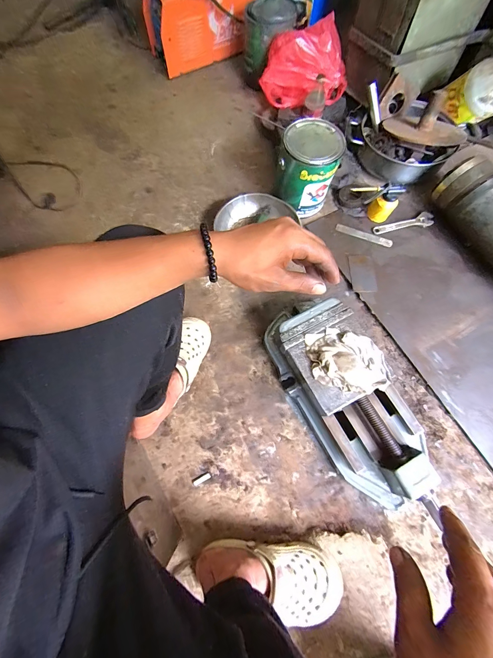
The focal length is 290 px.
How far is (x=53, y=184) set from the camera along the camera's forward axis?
973mm

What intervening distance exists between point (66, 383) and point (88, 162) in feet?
3.395

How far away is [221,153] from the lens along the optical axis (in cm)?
103.2

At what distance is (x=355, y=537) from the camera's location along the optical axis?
0.645 metres

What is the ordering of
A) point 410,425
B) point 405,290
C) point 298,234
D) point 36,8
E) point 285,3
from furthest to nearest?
point 36,8 > point 285,3 > point 405,290 > point 410,425 > point 298,234

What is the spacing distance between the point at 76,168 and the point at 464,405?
1.426 m

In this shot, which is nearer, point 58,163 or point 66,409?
point 66,409

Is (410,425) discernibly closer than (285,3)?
Yes

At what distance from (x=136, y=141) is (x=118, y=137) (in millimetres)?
79

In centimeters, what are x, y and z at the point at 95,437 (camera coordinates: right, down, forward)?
(-17.1, 12.1, 32.3)

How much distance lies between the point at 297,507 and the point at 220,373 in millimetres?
345

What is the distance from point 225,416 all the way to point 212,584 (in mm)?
305

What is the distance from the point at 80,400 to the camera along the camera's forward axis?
1.040 ft

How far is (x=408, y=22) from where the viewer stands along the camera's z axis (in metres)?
0.764

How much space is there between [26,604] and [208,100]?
4.805 feet

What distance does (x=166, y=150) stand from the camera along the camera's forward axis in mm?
1016

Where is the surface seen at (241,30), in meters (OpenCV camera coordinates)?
(-0.021, -1.158, 1.045)

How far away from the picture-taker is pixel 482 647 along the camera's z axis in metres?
0.164

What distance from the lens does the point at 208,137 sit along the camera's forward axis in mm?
991

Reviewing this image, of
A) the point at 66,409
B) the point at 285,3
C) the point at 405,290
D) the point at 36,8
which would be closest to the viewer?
the point at 66,409

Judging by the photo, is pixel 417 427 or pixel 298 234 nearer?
pixel 298 234

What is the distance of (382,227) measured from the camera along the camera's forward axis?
0.886 m

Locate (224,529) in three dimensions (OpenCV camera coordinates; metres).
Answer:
(-0.050, 0.435, 0.647)
